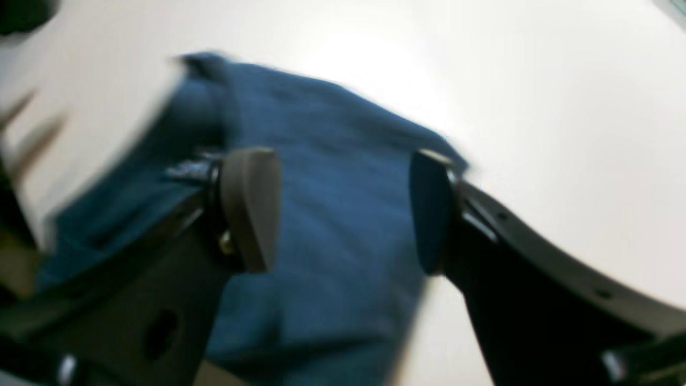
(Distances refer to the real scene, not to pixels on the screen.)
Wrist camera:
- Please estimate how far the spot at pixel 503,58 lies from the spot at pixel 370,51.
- The 3D distance between the spot at pixel 503,58 and the spot at pixel 370,51 comes to 0.131 metres.
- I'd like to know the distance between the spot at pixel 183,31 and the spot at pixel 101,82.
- The spot at pixel 183,31 and the spot at pixel 101,82 are 0.092 metres apart.
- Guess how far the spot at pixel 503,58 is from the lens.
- The spot at pixel 503,58 sits 0.287 metres from the camera.
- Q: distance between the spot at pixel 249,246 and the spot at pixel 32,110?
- The straight-line distance between the spot at pixel 249,246 and the spot at pixel 32,110 is 0.324 metres.
